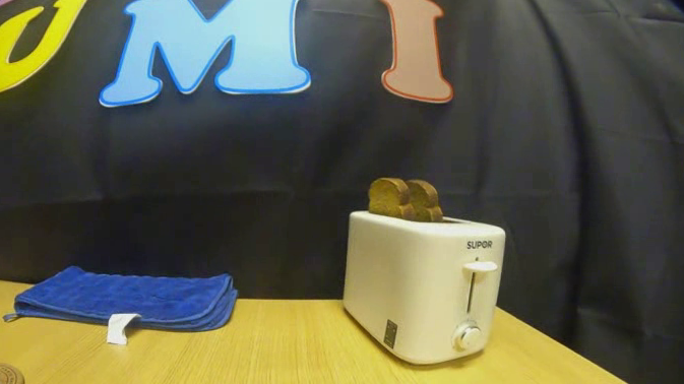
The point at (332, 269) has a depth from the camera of 533 mm.
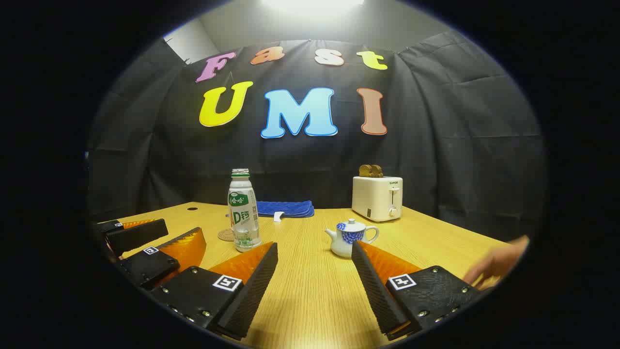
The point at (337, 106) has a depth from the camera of 701 mm.
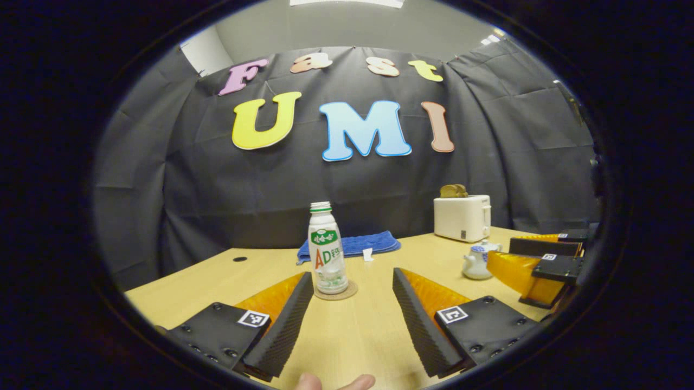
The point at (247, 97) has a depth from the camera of 656 mm.
